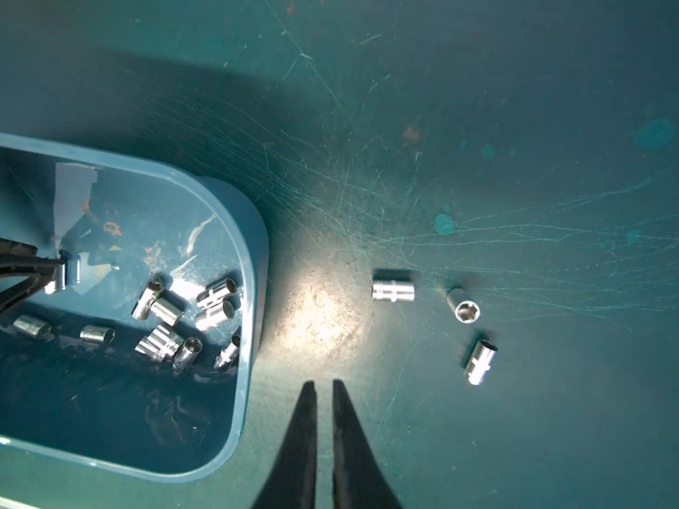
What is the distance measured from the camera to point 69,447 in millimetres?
156

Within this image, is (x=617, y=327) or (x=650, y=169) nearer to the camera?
(x=650, y=169)

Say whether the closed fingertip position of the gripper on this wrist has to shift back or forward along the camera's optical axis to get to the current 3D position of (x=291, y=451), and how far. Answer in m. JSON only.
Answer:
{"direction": "back", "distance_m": 0.025}

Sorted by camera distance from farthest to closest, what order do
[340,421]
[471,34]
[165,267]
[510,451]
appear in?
[510,451], [165,267], [471,34], [340,421]

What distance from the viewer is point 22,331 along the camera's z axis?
0.198 meters

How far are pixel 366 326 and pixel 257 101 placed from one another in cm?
15.3

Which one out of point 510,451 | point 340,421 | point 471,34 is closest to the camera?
point 340,421

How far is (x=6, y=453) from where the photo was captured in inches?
9.53

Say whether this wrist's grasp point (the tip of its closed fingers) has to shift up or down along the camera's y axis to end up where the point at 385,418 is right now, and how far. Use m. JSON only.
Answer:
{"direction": "down", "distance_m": 0.066}

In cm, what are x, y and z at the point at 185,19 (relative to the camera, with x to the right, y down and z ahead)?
(-9.1, -12.9, 15.7)

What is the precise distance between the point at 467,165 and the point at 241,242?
13.8cm

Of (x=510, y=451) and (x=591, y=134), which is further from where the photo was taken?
(x=510, y=451)

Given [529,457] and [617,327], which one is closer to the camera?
[617,327]

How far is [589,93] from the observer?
0.166m

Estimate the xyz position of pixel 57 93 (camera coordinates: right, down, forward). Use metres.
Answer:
(-0.183, -0.097, 0.167)

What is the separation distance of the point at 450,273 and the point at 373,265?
0.050m

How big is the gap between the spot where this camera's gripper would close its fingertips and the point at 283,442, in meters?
0.025

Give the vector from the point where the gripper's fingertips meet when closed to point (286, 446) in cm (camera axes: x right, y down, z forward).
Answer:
(-1.1, -0.3, -2.4)

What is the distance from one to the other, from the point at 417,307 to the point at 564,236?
96 millimetres

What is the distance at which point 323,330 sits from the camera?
203mm

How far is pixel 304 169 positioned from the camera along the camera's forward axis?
0.177 metres

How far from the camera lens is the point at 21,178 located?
179 millimetres

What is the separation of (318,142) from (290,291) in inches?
3.67

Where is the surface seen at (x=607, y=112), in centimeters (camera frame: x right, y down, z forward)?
(14.7, -7.3, 16.8)

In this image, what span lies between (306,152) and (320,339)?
0.392ft

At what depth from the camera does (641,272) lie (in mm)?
189

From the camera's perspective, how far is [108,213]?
0.184 meters
